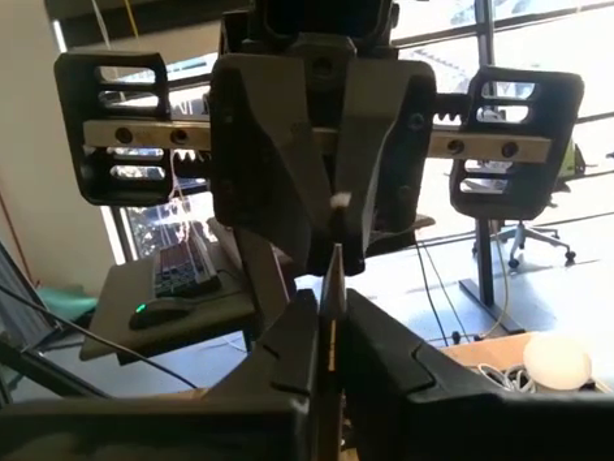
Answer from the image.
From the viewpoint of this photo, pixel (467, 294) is 271.7 cm away.
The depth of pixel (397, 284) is 306.2 cm.
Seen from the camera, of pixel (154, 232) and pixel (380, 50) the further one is pixel (154, 232).
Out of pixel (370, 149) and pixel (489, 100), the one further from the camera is pixel (489, 100).
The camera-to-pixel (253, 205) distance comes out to 14.9 cm.
